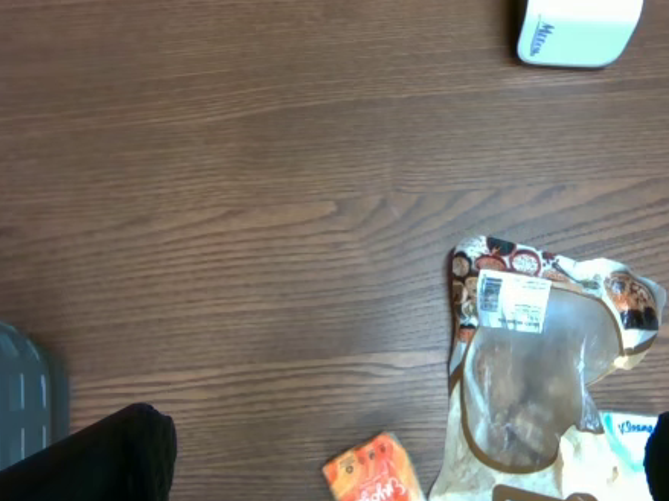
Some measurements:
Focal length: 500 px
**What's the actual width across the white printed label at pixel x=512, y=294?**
About 46 millimeters.

